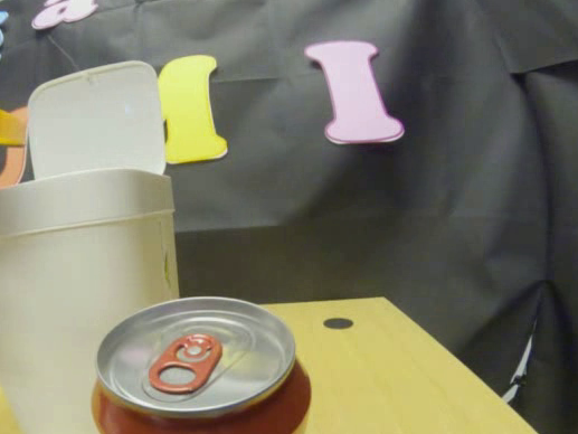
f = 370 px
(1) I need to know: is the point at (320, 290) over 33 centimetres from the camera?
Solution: Yes
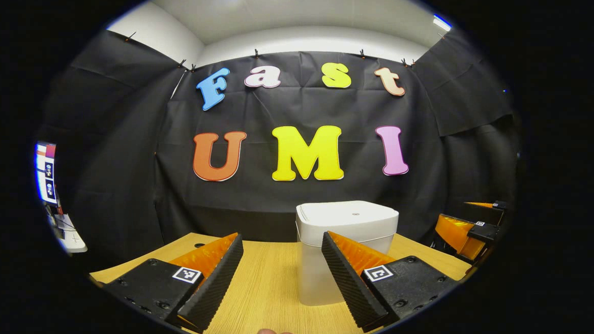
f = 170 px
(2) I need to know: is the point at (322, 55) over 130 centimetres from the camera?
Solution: No
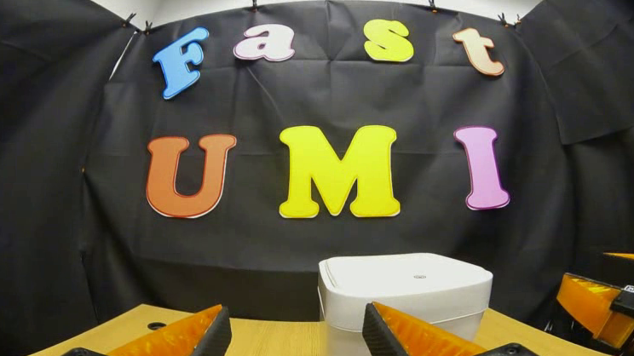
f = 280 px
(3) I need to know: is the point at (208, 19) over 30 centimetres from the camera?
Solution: Yes
